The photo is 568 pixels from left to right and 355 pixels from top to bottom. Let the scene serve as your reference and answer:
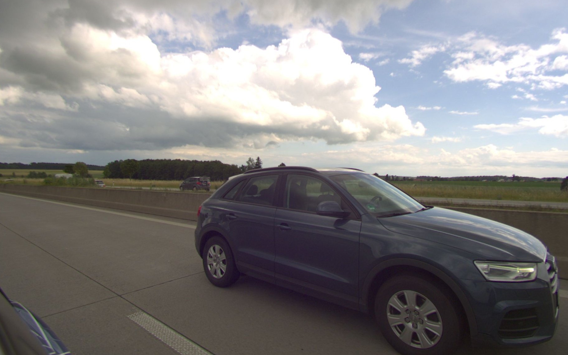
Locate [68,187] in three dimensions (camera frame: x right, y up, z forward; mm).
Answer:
(-14857, -639, 20937)

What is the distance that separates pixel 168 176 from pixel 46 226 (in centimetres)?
691

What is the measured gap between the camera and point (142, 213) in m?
12.6

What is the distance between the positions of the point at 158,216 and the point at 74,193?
35.6 feet

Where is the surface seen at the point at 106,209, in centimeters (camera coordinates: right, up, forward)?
(-856, -149, 1470)

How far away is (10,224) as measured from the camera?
1014cm

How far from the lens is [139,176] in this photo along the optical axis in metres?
6.25

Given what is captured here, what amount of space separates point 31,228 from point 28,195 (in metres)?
23.3

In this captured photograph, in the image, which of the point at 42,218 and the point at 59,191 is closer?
the point at 42,218

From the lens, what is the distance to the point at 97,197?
1648cm

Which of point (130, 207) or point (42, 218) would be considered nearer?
point (42, 218)

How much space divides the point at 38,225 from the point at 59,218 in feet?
6.58

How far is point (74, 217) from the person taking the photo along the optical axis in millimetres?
12024

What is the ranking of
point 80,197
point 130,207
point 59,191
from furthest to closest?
point 59,191 > point 80,197 > point 130,207

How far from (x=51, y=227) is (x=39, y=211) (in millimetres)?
6292

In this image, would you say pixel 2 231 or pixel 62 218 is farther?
pixel 62 218

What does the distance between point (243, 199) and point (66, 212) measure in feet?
41.6

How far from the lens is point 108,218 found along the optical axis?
11.3 meters

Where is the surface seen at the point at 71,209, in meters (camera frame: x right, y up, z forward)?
(-10.50, -1.53, 15.07)

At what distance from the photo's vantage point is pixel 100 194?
53.7 feet

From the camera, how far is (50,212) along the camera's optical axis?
45.0ft

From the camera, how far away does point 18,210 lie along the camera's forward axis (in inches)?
588

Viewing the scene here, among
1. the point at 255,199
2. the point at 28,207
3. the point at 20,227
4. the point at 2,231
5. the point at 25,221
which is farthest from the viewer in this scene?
the point at 28,207
